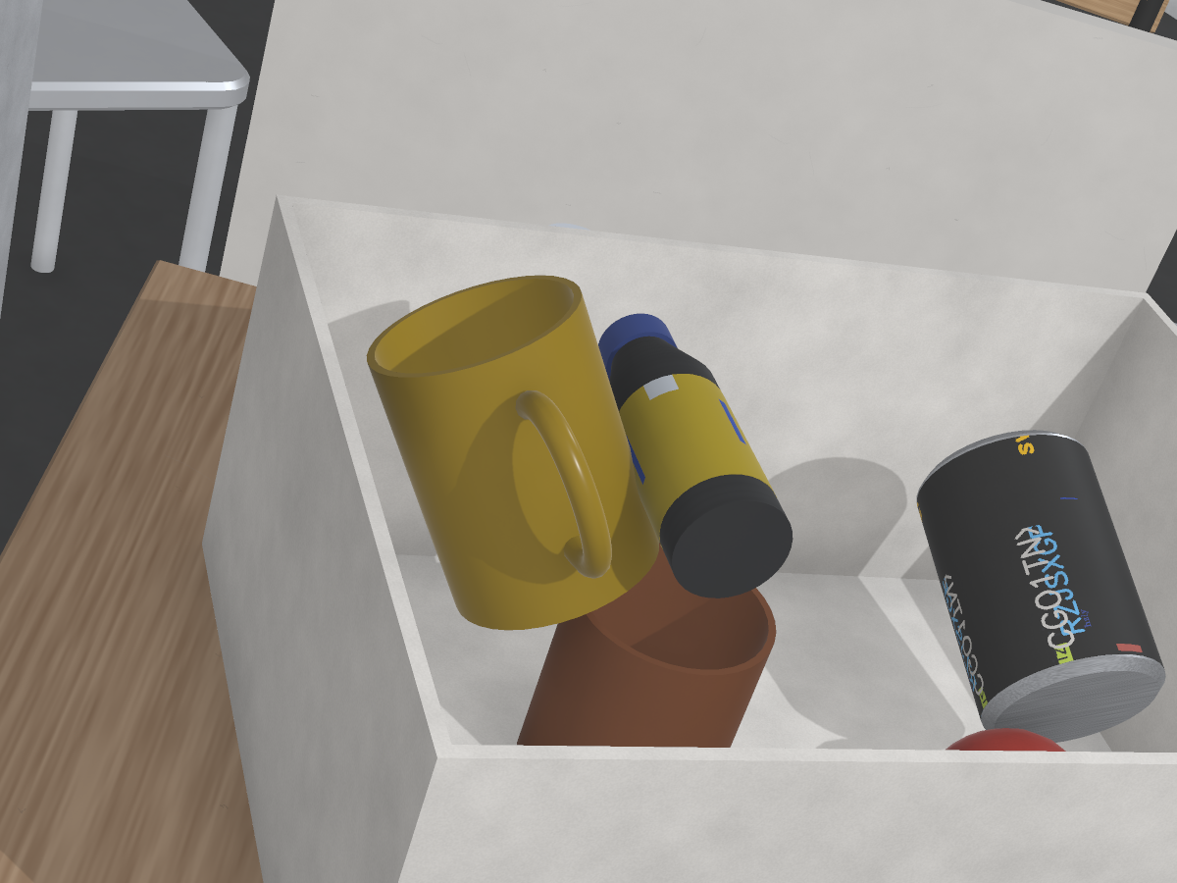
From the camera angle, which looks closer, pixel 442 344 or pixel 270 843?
pixel 270 843

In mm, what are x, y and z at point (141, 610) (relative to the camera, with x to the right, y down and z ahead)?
(-179, 68, 808)

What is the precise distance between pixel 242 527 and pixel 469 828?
0.26 m

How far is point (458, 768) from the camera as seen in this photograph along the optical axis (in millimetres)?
539

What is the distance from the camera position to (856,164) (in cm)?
136.8

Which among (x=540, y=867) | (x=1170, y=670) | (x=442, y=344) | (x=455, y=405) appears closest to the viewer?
(x=540, y=867)

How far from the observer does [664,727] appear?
0.74 meters

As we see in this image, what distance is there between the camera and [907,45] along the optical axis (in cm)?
132.0

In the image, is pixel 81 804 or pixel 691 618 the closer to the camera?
pixel 81 804

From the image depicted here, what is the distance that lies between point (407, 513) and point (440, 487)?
0.522 ft

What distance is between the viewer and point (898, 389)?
0.90 m

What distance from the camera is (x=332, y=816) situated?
24.78 inches

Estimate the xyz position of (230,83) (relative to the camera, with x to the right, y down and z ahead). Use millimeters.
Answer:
(-351, -351, 1977)

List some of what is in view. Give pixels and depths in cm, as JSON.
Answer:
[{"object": "can", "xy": [1039, 587], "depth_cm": 78.3}, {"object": "bottle", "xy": [692, 464], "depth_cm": 71.1}]

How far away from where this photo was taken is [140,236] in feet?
8.51

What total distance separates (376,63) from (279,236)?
0.62 metres

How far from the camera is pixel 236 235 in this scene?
56.18 inches

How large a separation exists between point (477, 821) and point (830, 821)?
11.0cm
